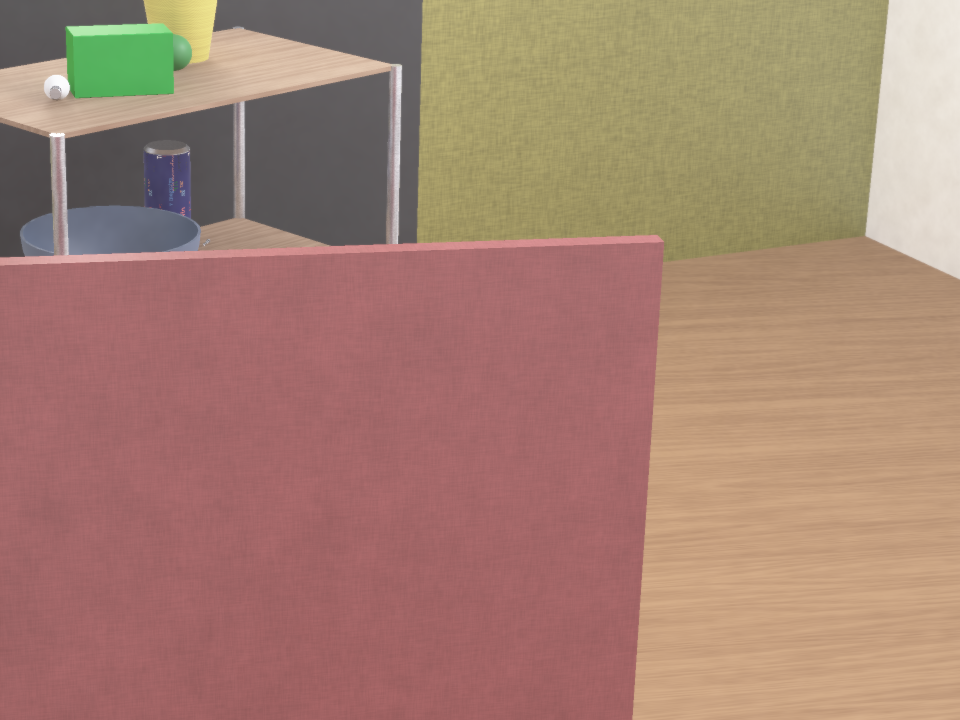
Input: How far from the camera would you say pixel (0, 134) is, in centimeters? Format: JSON
Output: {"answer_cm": 267}
Input: Does the box seen at (119, 60) fall at a range of less than 500 centimetres from the camera? Format: JSON
Output: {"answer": true}
Input: Find the distance between pixel (891, 18) and the camera. Give it in centimeters. Format: JSON
Output: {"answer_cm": 553}
Input: If you stretched a string from the bulb seen at (56, 87) straight to the box seen at (119, 60), how long would it be, in centimeters? Format: JSON
Output: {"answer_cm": 8}
Input: How far into the scene is the bulb seen at (56, 87), counting from the camera, in centimeters? Format: JSON
Output: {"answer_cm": 218}
Input: Say how far pixel (801, 452) is from pixel (233, 81). Give it in centimeters. Format: JSON
Output: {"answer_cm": 226}
